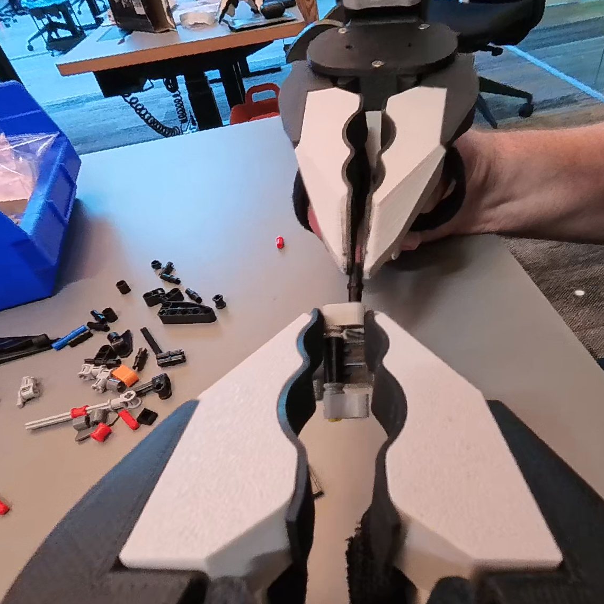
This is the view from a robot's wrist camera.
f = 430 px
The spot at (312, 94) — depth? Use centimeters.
About 21.0cm.
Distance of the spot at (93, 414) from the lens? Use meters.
About 0.244m.
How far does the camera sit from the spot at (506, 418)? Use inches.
About 3.2in.
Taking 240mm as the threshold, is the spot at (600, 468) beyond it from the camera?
No.
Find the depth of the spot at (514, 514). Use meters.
About 0.062m.
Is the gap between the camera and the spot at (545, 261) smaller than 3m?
Yes.
